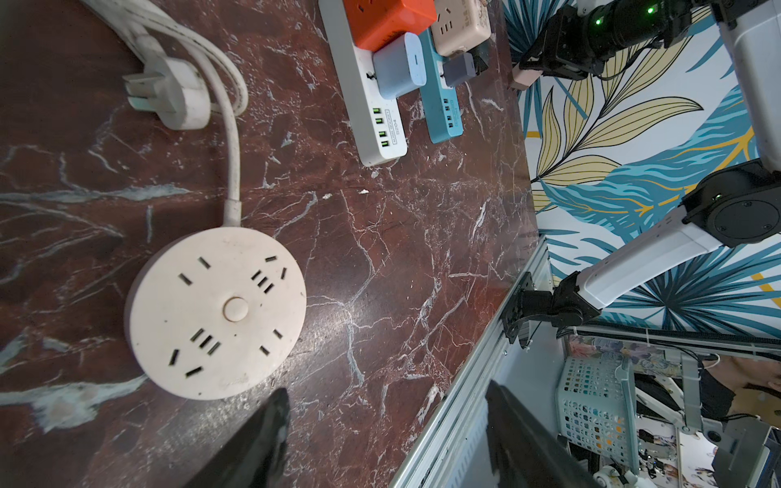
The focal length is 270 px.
<question>What planar move lines the claw up with the orange socket cube, no forward motion?</question>
<answer>0.007 metres left, 0.144 metres up</answer>
<question>How far forward of the tool tip is the orange socket cube, along the tool axis?</question>
<answer>Approx. 0.232 metres</answer>
